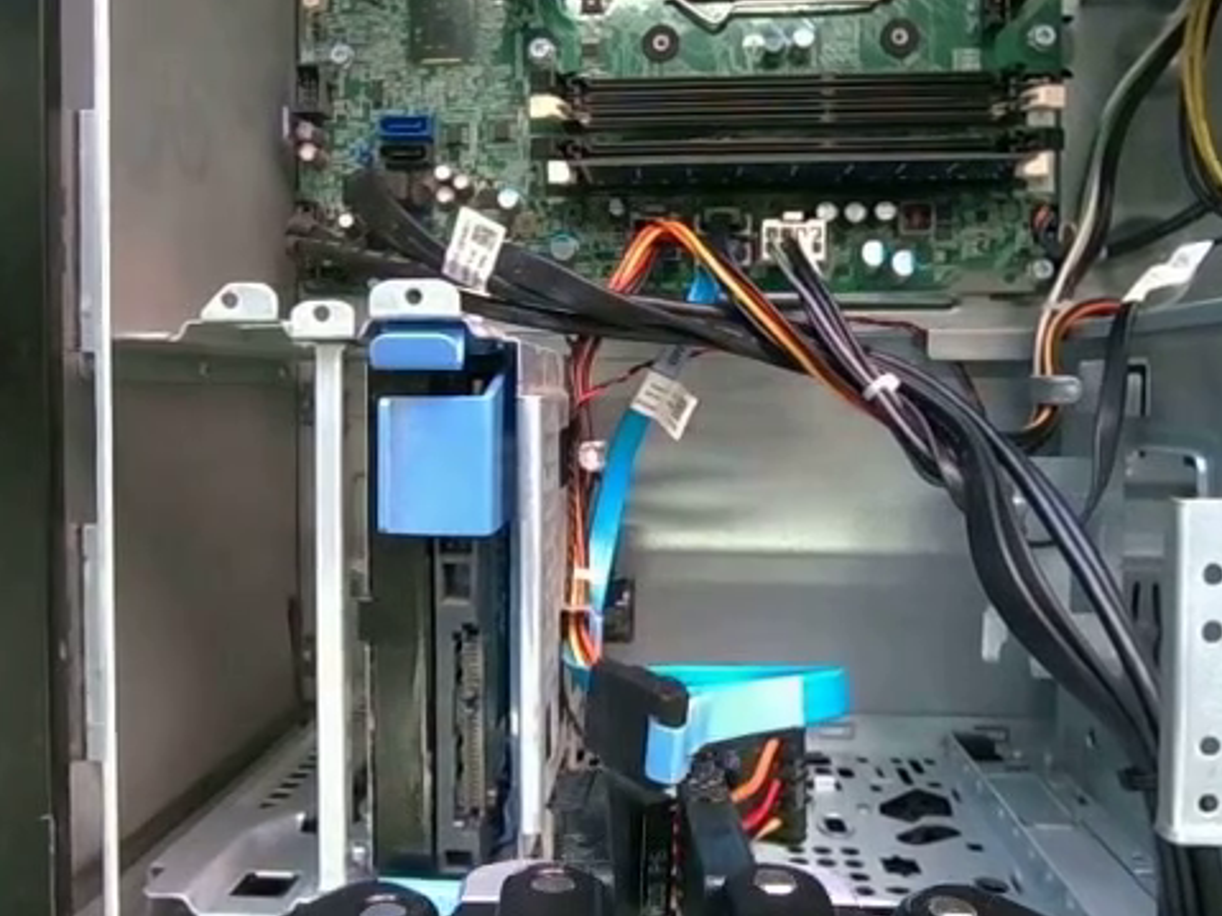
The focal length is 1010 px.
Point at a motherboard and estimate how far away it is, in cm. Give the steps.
Pixel: (751, 16)
Edge pixels: (299, 48), (1062, 48)
Apparent span = 1062 − 299 = 763 px
Actual span ≈ 24.4 cm
Depth = focal length × actual span ÷ apparent span = 1010 × 24.4 ÷ 763 = 32.3 cm
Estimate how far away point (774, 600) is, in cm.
34.1
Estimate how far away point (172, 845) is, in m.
0.225
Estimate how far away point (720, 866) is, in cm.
11.9
